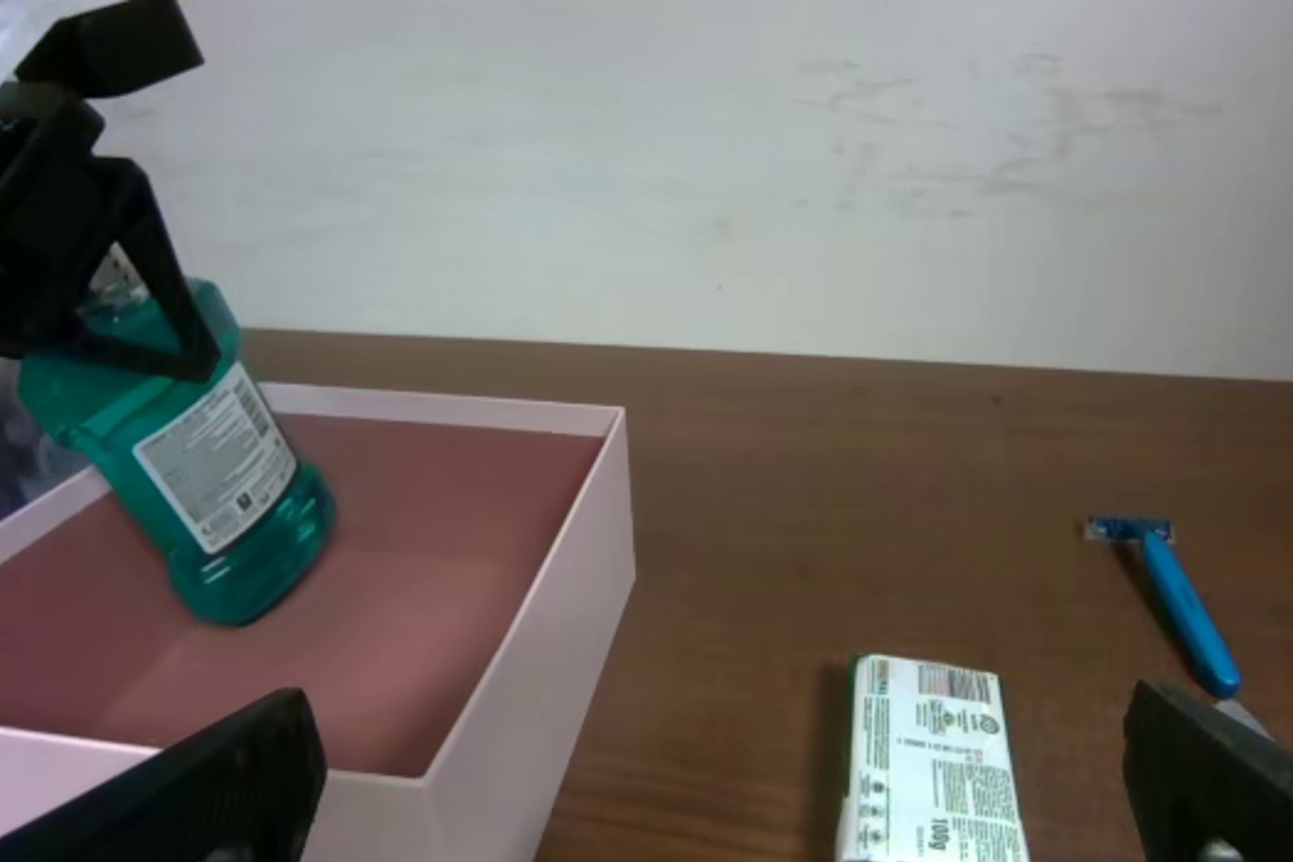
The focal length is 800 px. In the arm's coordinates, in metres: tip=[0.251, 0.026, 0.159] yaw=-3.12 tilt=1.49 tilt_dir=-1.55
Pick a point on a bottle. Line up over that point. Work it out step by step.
Bottle: pixel (185, 447)
Spot straight below the gripper: below the image
Error right in the image ≈ -0.197 m
Error up in the image ≈ 0.194 m
Image right, in the arm's axes = (cos(yaw), sin(yaw)) = (cos(-3.12), sin(-3.12)) = (-1.000, -0.022)
Image up, in the arm's axes = (-sin(yaw), cos(yaw)) = (0.022, -1.000)
Move = error right * image right + error up * image up = -0.197 * (-1.000, -0.022) + 0.194 * (0.022, -1.000) = (0.201, -0.190) m
New position = tip + move = (0.251, 0.026) + (0.201, -0.190) = (0.452, -0.164) m
Length of the move = sqrt(0.201^2 + (-0.190)^2) = 0.277 m
Lined up before the move (within 0.02 m)? 0.277 >= 0.02, so no
